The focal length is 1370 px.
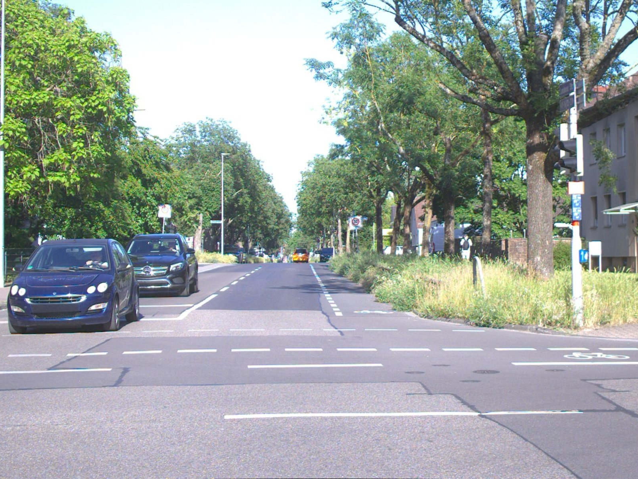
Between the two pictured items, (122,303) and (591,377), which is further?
(122,303)

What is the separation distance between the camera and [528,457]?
922 cm

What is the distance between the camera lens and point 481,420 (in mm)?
11069

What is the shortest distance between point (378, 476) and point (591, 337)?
40.7 feet

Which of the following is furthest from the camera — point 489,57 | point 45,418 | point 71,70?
point 71,70

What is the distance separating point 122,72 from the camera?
149ft

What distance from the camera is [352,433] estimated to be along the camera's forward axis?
1029 centimetres

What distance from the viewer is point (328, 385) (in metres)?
13.4

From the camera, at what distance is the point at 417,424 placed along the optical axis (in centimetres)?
1073

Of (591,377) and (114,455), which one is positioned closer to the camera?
(114,455)

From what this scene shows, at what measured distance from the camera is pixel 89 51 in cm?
4068

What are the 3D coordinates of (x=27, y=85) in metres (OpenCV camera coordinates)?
(-8.68, -4.54, 40.60)

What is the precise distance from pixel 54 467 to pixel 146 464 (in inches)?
23.1

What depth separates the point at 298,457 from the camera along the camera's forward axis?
29.8ft

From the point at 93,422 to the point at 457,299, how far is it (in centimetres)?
1415

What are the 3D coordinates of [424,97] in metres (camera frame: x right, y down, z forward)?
(3.43, -4.59, 44.61)

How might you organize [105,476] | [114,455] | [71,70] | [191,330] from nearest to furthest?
[105,476]
[114,455]
[191,330]
[71,70]

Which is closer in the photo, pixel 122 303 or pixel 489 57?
pixel 122 303

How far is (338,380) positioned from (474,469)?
16.8 ft

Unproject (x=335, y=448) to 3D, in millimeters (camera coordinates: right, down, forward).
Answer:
(117, 1450, 9561)

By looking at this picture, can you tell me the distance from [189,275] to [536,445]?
978 inches

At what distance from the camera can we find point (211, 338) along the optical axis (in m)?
19.1

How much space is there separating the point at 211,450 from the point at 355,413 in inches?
81.6
